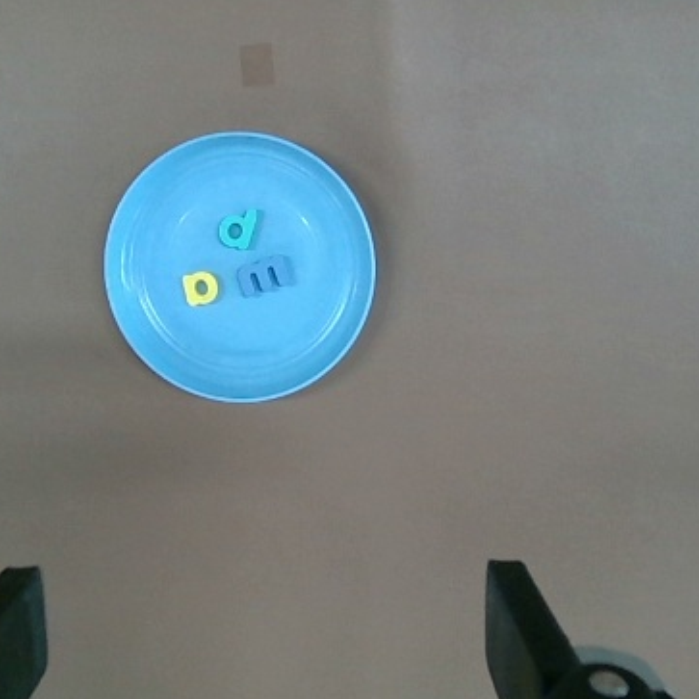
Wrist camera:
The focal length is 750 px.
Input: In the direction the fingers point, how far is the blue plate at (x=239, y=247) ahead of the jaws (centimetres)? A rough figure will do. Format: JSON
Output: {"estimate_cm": 40}
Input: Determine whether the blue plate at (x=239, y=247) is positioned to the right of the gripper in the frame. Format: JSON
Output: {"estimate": false}
